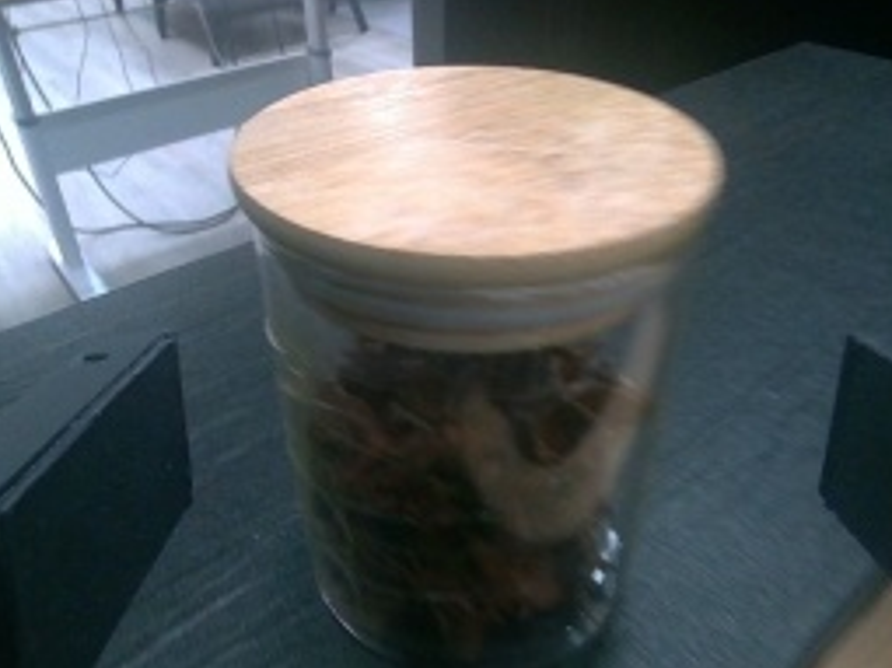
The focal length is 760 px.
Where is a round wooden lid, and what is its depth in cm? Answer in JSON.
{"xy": [452, 176], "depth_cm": 10.4}
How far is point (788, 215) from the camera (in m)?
0.274
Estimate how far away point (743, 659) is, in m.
0.135
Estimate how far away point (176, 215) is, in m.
2.142
